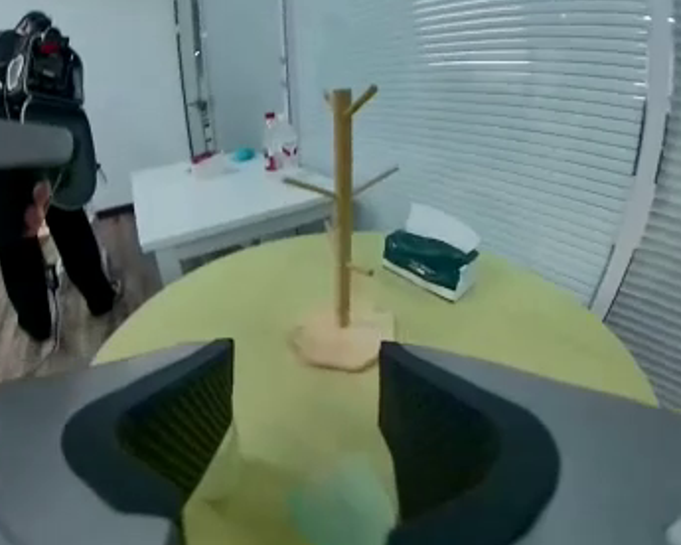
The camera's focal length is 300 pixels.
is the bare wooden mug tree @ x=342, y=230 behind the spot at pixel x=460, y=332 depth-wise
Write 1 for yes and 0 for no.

0

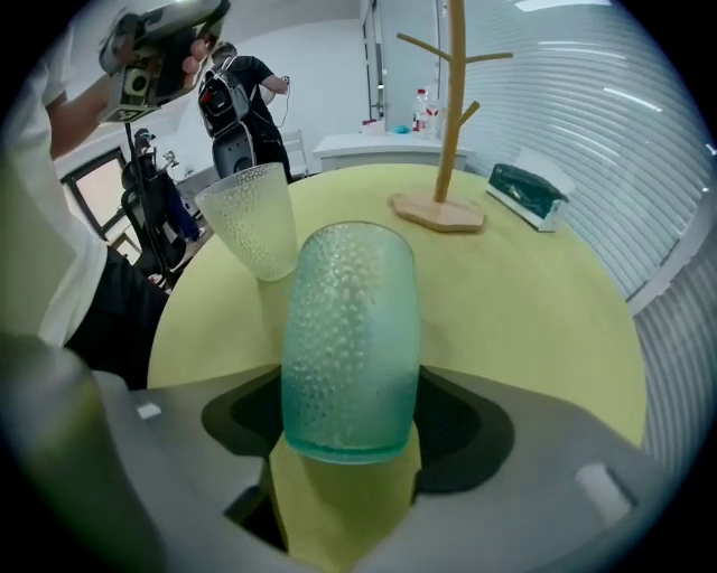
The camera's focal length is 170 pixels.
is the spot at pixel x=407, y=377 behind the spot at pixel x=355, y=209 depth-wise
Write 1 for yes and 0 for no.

0

